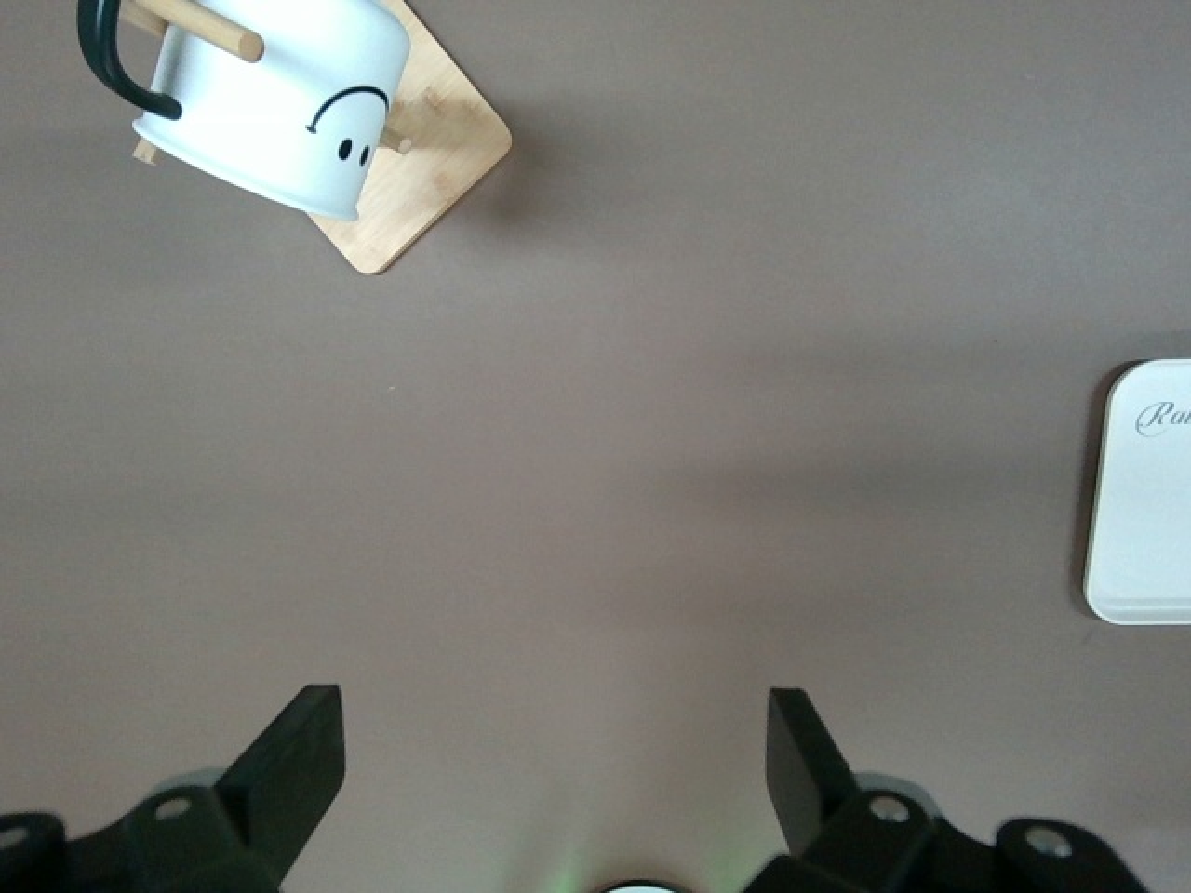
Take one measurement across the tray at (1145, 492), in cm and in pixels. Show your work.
Actual span: about 21.8 cm
Opposite edges: (1137, 363), (1137, 624)
Span in pixels = 624 - 363 = 261 px
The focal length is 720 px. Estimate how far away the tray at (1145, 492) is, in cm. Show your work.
Depth = focal length * actual span / span in pixels = 720 * 21.8 / 261 = 60.1 cm
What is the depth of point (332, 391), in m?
0.603
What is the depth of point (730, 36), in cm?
52.5
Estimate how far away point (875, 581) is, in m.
0.612
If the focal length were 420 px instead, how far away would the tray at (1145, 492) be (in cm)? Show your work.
Depth = focal length * actual span / span in pixels = 420 * 21.8 / 261 = 35.1 cm
